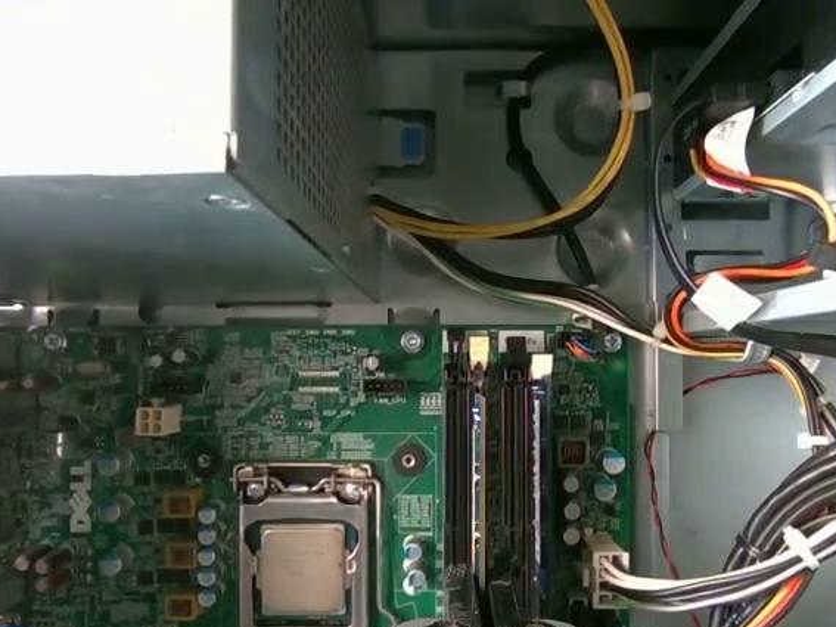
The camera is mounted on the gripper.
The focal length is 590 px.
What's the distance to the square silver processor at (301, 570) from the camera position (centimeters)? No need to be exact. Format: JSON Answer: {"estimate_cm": 21}
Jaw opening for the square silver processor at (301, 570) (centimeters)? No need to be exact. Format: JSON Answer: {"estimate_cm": 3}
